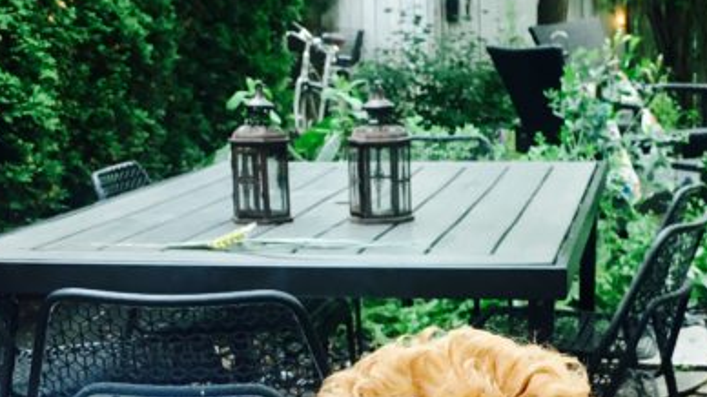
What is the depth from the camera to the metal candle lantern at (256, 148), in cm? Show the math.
Edges: (257, 89), (264, 225)
Real size across the view ≈ 31.2 cm
Size in the image = √((264 − 257)² + (225 − 89)²) = 136 px
Focal length ≈ 1440 px
Depth = focal length × real size ÷ size in the image = 1440 × 31.2 ÷ 136 = 330.4 cm
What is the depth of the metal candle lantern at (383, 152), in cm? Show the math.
Edges: (378, 97), (381, 224)
Real size across the view ≈ 29.2 cm
Size in the image = √((381 − 378)² + (224 − 97)²) = 127 px
Depth = focal length × real size ÷ size in the image = 1440 × 29.2 ÷ 127 = 331.1 cm
